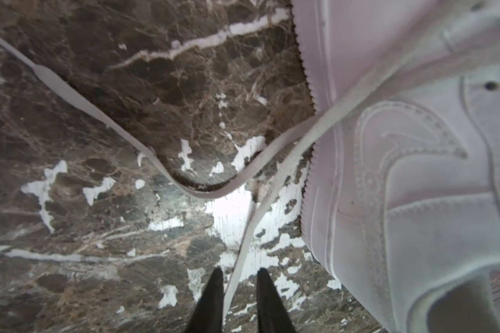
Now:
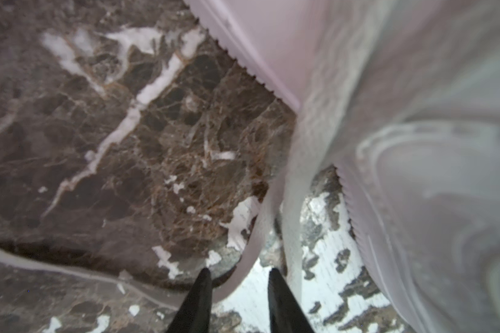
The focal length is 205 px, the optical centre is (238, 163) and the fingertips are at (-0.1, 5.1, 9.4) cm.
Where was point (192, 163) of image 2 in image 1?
[240, 93]
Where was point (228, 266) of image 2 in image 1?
[224, 179]
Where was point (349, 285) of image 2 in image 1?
[286, 225]
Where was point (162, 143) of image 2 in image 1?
[229, 68]
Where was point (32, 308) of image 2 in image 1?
[48, 143]
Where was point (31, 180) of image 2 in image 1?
[118, 33]
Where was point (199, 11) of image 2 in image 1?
[301, 3]
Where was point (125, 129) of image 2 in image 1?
[210, 42]
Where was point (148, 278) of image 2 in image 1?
[165, 162]
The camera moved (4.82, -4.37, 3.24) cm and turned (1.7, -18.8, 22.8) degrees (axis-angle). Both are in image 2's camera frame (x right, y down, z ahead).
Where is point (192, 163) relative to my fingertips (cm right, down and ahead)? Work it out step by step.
In image 1: (240, 93)
Lens distortion: small
Corrected for the turn = (240, 93) rotated by (-1.7, 18.8, -22.8) degrees = (280, 89)
Shift in x = 280 - 192 = 88 px
Pixels from centre = 280 - 238 = 42 px
Depth = (focal length * move right - pixels from centre * move ahead) / shift = (205 * 4.82 - 42 * 3.24) / 88 = (988.1 - 136.08) / 88 = 852.02 / 88 = 9.7 cm
Right of the camera = (x - centre x) * depth / focal length = (192 - 238) * 9.7 / 205 = -2.2 cm
Down from the camera = (y - centre y) * depth / focal length = (163 - 163) * 9.7 / 205 = 0.0 cm
From the fingertips = (right, down, depth) - fingertips = (-2.2, 0.0, 9.7) - (-0.1, 5.1, 9.4) = (-2.1, -5.1, 0.3) cm
Between the fingers? no
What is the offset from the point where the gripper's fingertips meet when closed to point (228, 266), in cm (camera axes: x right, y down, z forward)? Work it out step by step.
In image 1: (224, 179)
Lens distortion: small
Corrected for the turn = (224, 179) rotated by (-1.7, 18.8, -22.8) degrees = (300, 176)
Shift in y = 176 - 266 = -90 px
Pixels from centre = 176 - 163 = 13 px
Depth = (focal length * move down - pixels from centre * move ahead) / shift = (205 * (-4.37) - 13 * 3.24) / (-90) = (-895.85 - 42.12) / (-90) = -937.97 / (-90) = 10.4 cm
Right of the camera: about -0.5 cm
Down from the camera: about 4.9 cm
From the fingertips = (right, down, depth) - fingertips = (-0.5, 4.9, 10.4) - (-0.1, 5.1, 9.4) = (-0.4, -0.2, 1.0) cm
Between the fingers? maybe
